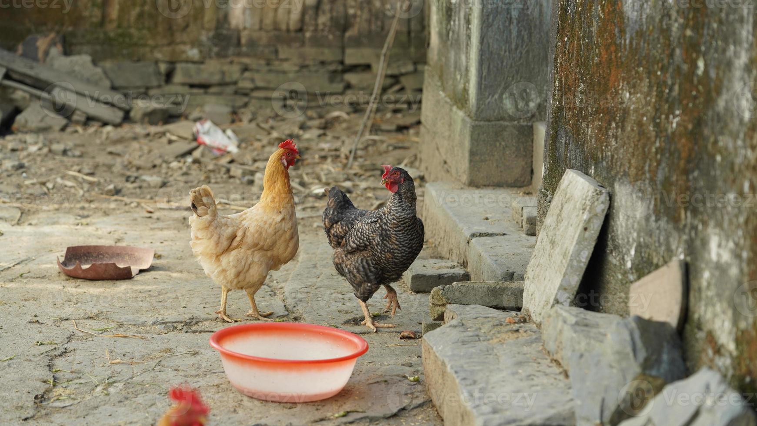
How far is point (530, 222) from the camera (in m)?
4.547
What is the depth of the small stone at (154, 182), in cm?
743.4
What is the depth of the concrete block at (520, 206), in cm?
483.6
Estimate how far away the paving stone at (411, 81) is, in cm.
977.3
